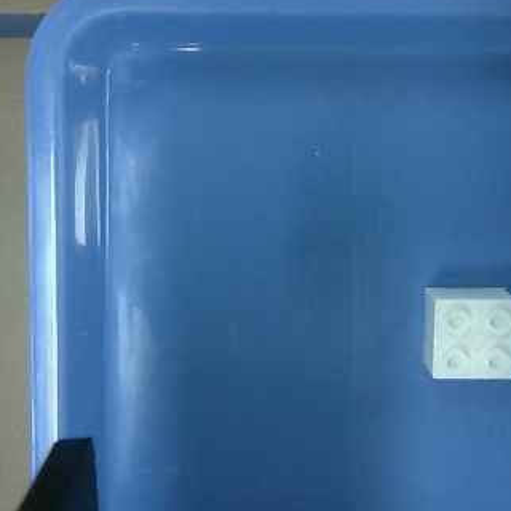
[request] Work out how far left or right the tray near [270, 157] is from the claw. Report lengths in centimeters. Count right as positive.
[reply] -0.8
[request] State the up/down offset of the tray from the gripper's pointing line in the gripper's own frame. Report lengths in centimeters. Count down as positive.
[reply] -5.2
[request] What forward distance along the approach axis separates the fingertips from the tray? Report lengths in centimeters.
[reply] 14.8
